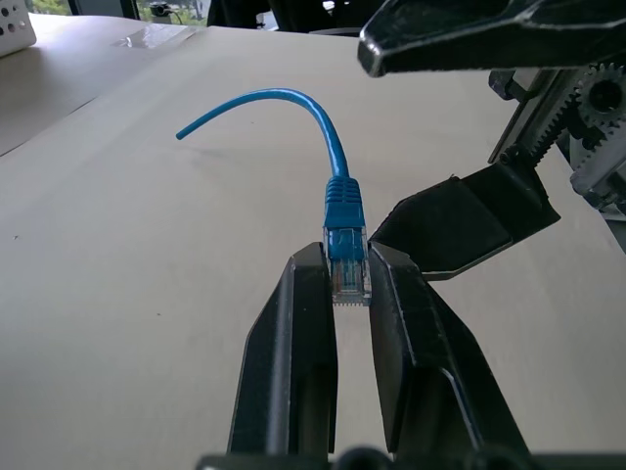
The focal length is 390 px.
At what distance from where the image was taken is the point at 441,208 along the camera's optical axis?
127mm

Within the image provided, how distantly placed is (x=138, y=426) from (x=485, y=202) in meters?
0.140

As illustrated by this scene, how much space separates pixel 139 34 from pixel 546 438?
0.544 meters

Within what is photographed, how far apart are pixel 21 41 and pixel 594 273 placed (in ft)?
1.695

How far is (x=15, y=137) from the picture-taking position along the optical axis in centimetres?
27.9

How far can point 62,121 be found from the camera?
0.301m

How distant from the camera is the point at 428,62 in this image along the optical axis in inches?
2.52

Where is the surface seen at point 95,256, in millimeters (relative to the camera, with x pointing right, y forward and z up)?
(-112, 197, -10)

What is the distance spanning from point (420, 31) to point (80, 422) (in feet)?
0.512

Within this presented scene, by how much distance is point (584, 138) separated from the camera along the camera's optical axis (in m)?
0.108

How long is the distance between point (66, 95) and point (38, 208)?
16.8cm

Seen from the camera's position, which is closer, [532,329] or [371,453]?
[371,453]

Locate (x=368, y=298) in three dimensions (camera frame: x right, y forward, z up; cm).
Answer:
(1.3, 8.8, -1.4)

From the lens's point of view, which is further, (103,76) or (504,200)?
(103,76)

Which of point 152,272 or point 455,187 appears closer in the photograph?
point 455,187

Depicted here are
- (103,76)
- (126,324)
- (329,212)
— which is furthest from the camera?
(103,76)

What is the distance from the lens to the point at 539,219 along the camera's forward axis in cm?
12.1

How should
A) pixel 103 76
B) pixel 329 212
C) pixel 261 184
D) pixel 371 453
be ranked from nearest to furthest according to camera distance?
1. pixel 371 453
2. pixel 329 212
3. pixel 261 184
4. pixel 103 76

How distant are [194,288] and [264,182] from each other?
0.088 m

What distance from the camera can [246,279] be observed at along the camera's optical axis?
0.618 feet

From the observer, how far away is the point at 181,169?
255 mm

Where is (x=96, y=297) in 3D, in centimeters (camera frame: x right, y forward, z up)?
(-10.0, 17.7, -2.8)

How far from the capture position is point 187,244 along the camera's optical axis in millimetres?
206
